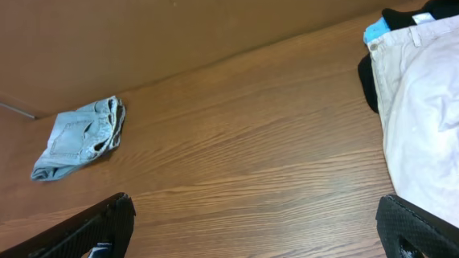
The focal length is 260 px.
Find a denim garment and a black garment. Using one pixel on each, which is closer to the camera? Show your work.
Denim garment: at (84, 136), depth ≈ 78.3 cm
Black garment: at (445, 7), depth ≈ 59.0 cm
Depths: 59.0 < 78.3
Closer: black garment
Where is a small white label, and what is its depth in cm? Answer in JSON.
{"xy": [422, 18], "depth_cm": 59.6}
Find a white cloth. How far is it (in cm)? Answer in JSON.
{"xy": [444, 59], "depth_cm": 50.9}
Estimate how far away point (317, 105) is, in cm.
61.5
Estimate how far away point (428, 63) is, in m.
0.518
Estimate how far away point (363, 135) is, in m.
0.542
